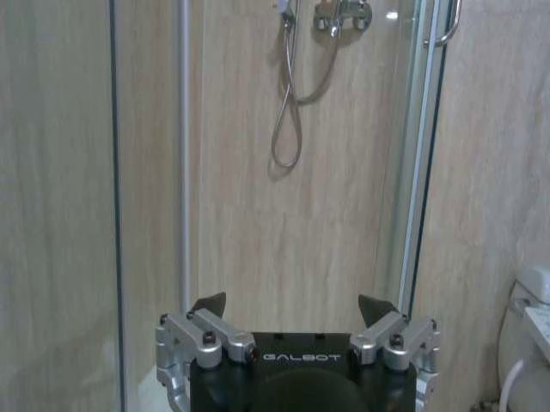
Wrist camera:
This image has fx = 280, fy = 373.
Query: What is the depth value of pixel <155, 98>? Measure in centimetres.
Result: 94.5
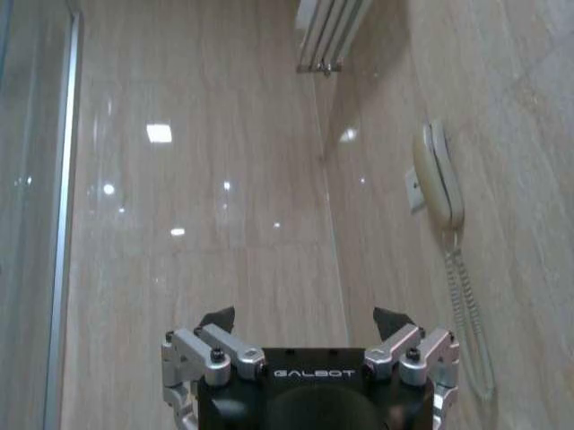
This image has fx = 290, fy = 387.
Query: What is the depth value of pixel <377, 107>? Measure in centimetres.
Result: 102.5
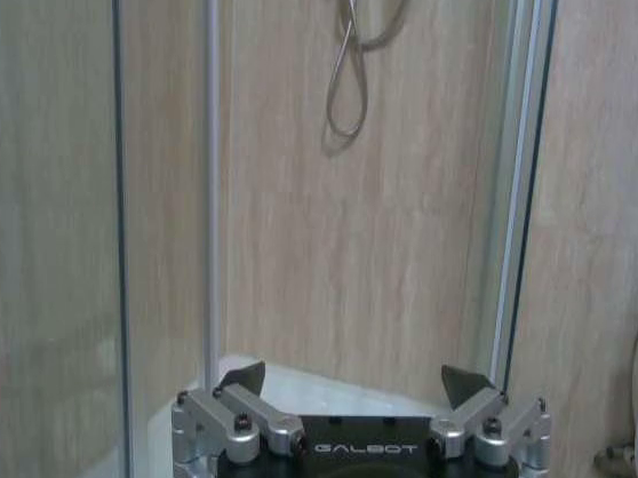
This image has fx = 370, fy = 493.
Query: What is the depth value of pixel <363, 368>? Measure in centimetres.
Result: 116.3
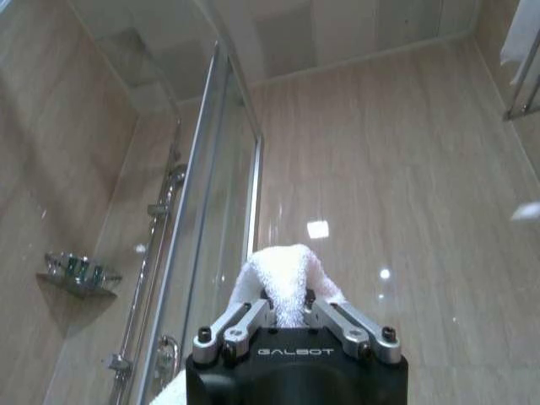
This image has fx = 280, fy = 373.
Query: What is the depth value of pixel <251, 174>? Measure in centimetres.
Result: 133.1
